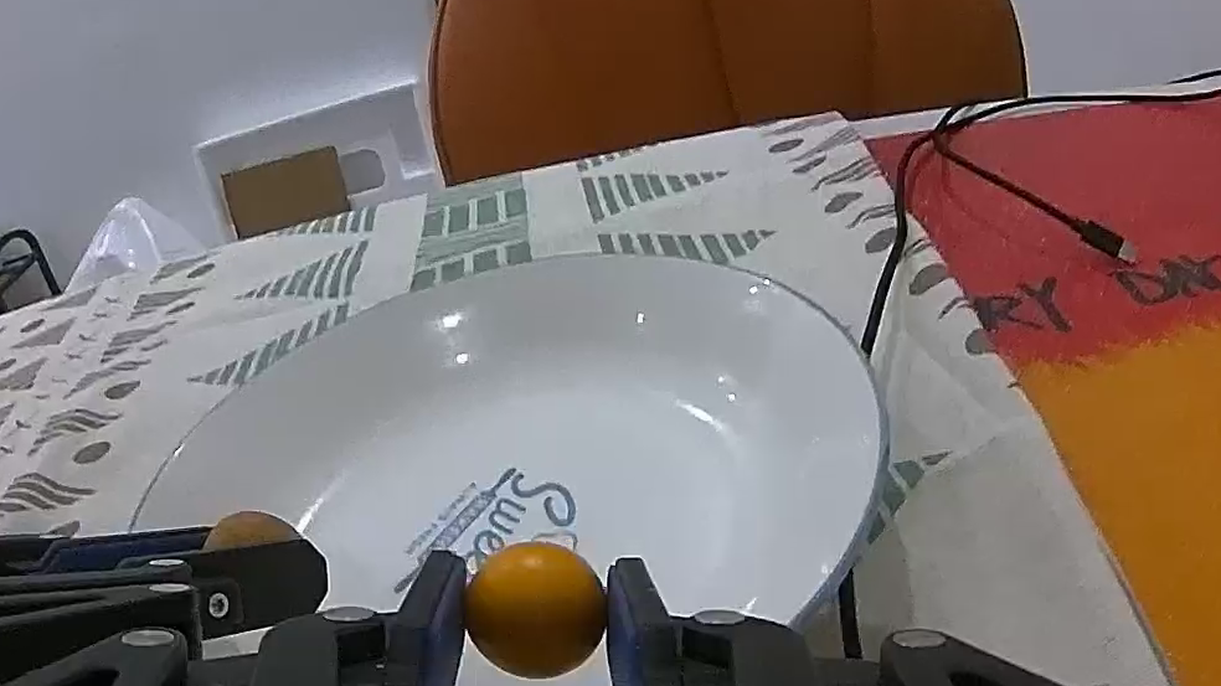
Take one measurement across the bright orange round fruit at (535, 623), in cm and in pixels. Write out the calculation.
Actual size: about 2.0 cm
Endpoints: (535, 541), (535, 679)
Size in pixels = 679 - 541 = 138 px
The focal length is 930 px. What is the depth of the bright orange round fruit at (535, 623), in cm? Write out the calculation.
Depth = focal length * actual size / size in pixels = 930 * 2.0 / 138 = 13.5 cm
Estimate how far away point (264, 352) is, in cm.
39.6
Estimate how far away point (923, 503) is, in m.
0.22
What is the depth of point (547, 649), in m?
0.13
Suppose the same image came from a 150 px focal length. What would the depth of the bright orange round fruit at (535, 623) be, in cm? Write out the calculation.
Depth = focal length * actual size / size in pixels = 150 * 2.0 / 138 = 2.2 cm
